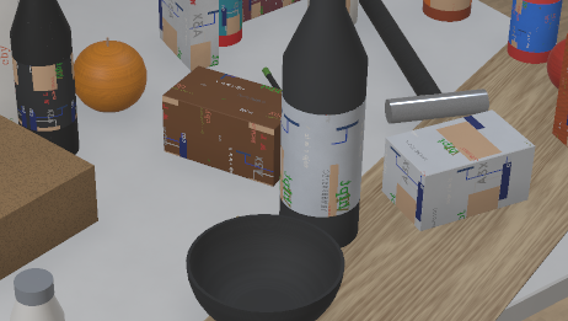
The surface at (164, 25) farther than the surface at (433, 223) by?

Roughly 0.9 feet.

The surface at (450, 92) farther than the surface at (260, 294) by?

Roughly 0.8 feet.

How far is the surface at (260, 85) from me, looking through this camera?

Roughly 4.5 feet.

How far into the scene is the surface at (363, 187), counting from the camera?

Roughly 4.4 feet.

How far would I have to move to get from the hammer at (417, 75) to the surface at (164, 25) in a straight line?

Roughly 1.0 feet.

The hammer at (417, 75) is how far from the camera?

Roughly 4.9 feet.

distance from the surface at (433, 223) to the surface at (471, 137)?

Roughly 0.3 feet.

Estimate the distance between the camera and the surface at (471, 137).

Roughly 4.3 feet.

